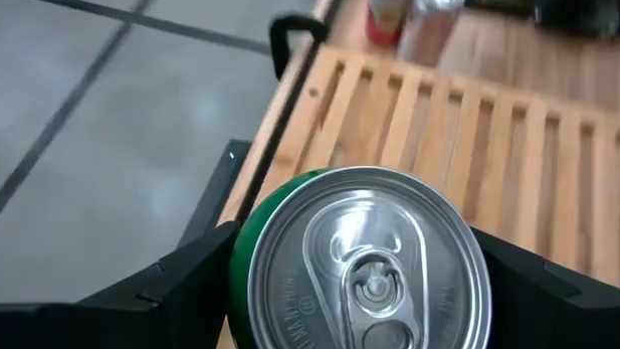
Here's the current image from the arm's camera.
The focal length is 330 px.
Could you estimate how far the surface at x=111, y=292 is from the camera?
A: 3.0 centimeters
B: 6.1 centimeters
=> B
How far into the scene is the green canned beverage located at x=359, y=267, counting from the camera?
A: 16.0 centimeters
B: 7.4 centimeters
C: 34.4 centimeters
=> B
Can you see whether the surface at x=31, y=273 or the surface at x=3, y=93 is farther from the camera?
A: the surface at x=31, y=273
B: the surface at x=3, y=93
=> B
